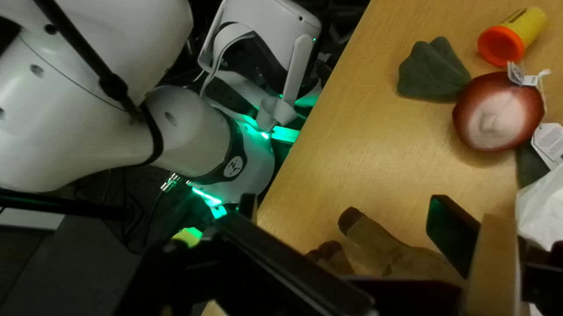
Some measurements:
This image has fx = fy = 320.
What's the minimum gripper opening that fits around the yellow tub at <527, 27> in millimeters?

44

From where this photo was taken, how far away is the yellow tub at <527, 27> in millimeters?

355

